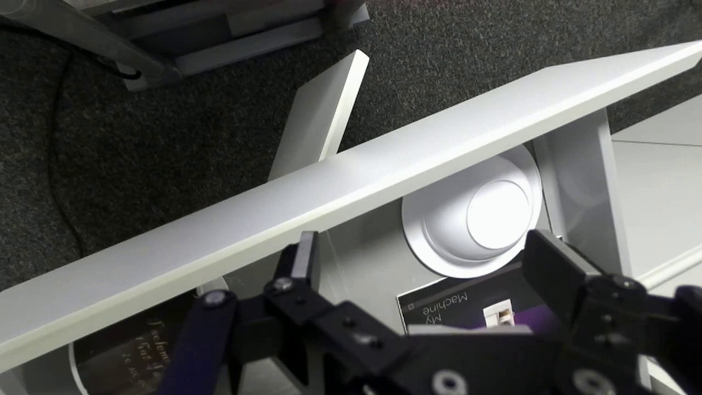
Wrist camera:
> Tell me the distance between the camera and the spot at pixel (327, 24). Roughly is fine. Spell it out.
Ninety centimetres.
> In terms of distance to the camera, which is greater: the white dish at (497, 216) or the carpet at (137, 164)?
The carpet.
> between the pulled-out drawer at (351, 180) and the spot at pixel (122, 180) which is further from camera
The spot at pixel (122, 180).
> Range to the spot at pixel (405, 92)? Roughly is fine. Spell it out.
One hundred ten centimetres.
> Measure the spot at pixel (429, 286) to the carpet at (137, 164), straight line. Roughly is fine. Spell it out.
Eighty-five centimetres.
